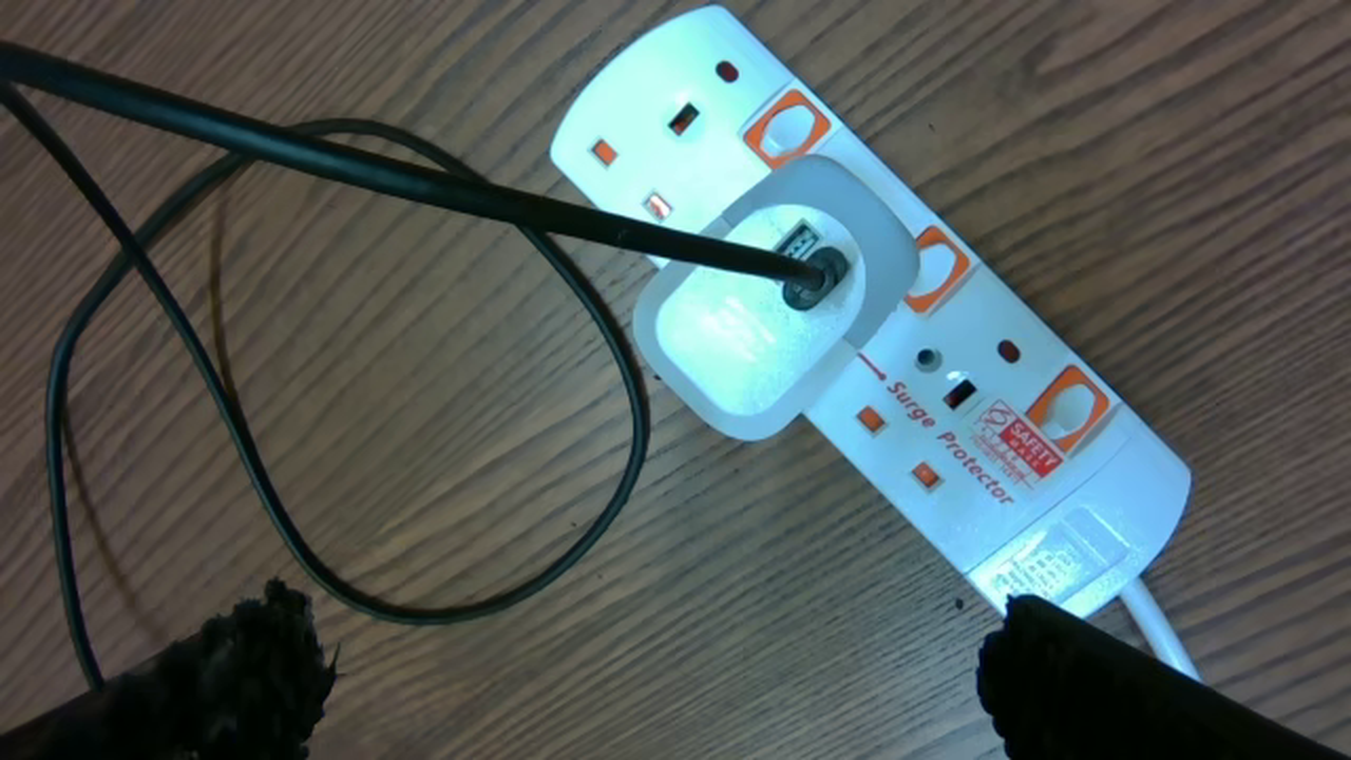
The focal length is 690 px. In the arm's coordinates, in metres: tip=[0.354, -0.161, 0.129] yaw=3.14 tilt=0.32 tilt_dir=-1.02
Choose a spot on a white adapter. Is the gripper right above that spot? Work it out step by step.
White adapter: at (771, 317)
Spot straight below the gripper: (743, 415)
Offset right in the image ≈ 0.011 m
Offset up in the image ≈ 0.037 m
Image right, in the arm's axes = (cos(yaw), sin(yaw)) = (cos(3.14), sin(3.14)) = (-1.000, 0.002)
Image up, in the arm's axes = (-sin(yaw), cos(yaw)) = (-0.002, -1.000)
Move = offset right × image right + offset up × image up = 0.011 × (-1.000, 0.002) + 0.037 × (-0.002, -1.000) = (-0.011, -0.037) m
Goal = tip + move = (0.354, -0.161) + (-0.011, -0.037) = (0.343, -0.198) m
Length of the move = √((-0.011)² + (-0.037)²) = 0.039 m
Lined up (within 0.02 m)? 0.039 ≥ 0.02, so no
